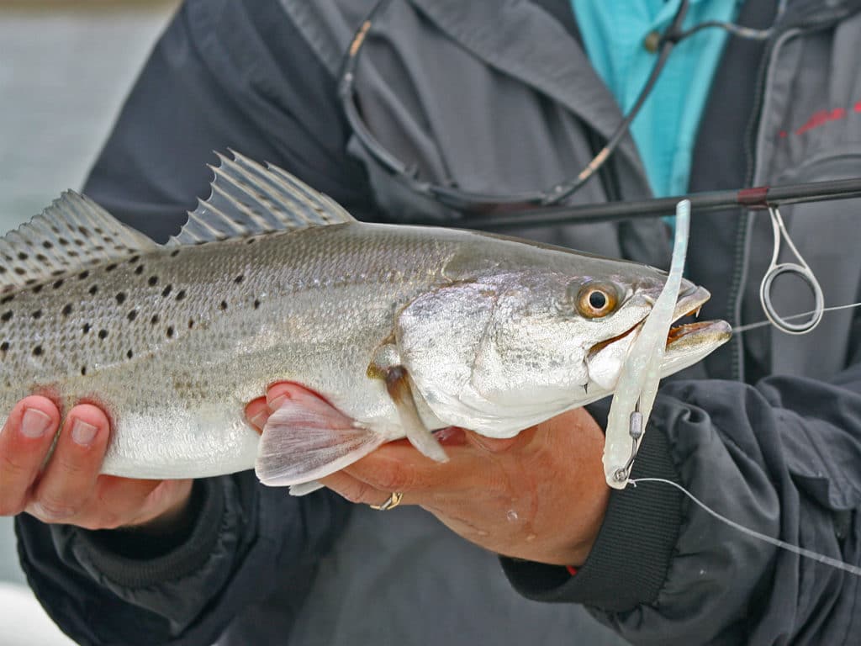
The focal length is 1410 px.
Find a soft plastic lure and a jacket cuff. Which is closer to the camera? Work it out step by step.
Soft plastic lure: at (645, 368), depth ≈ 57.6 cm
Jacket cuff: at (618, 540), depth ≈ 68.1 cm
Comparison: 57.6 < 68.1
Closer to the camera: soft plastic lure
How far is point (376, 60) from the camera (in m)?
0.794
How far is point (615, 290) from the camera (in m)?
0.603
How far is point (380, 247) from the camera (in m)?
0.637
